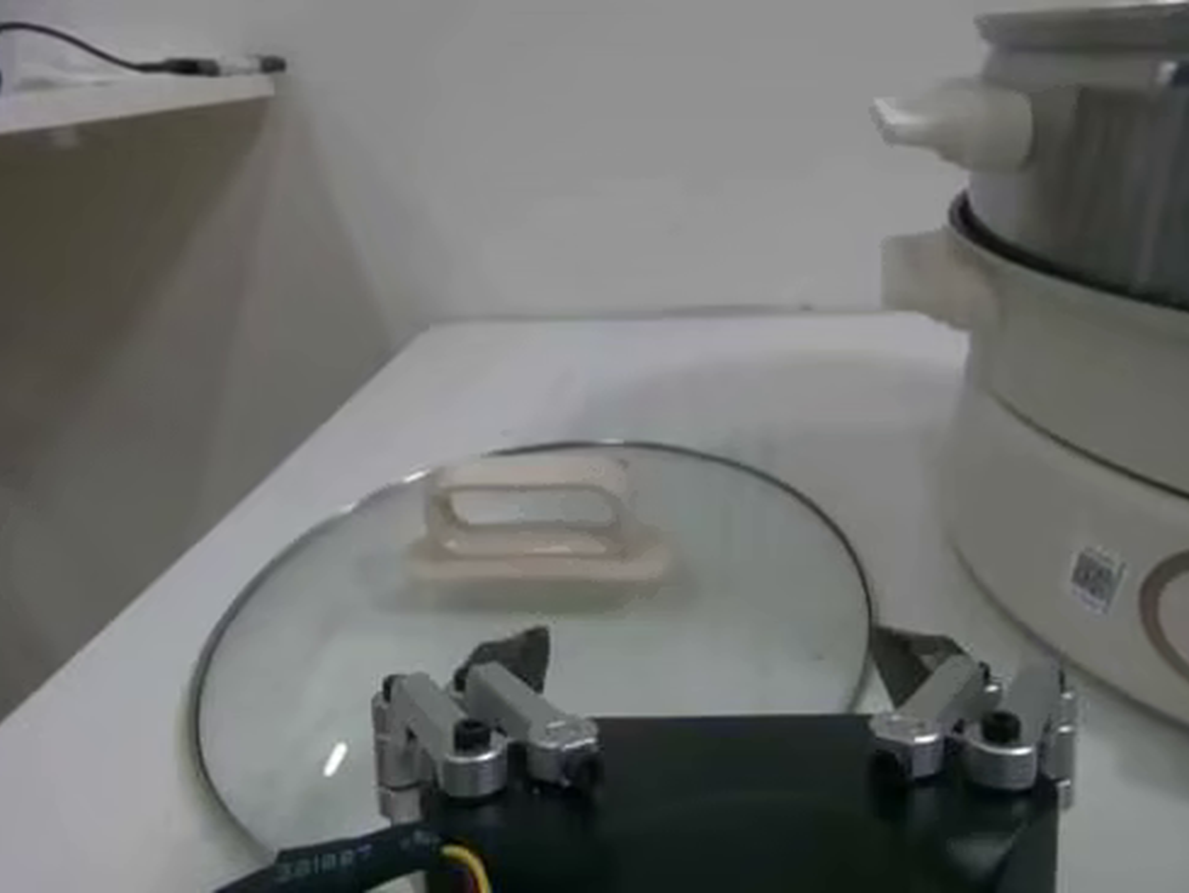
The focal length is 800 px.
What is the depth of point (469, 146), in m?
0.635
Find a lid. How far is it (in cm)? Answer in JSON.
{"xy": [729, 634], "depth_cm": 32.7}
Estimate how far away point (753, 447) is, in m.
0.470
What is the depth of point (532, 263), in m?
0.675
